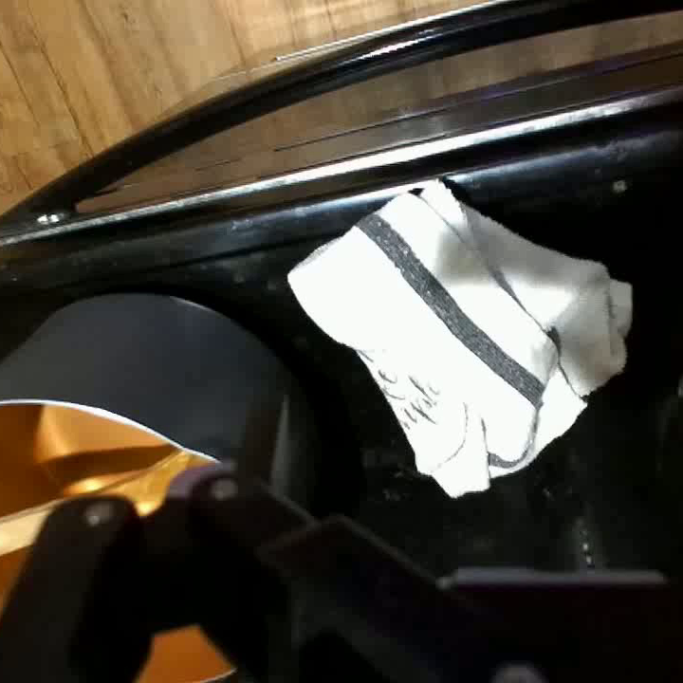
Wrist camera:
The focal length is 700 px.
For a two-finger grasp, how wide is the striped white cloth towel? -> 130 mm
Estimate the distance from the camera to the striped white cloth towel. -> 363 mm
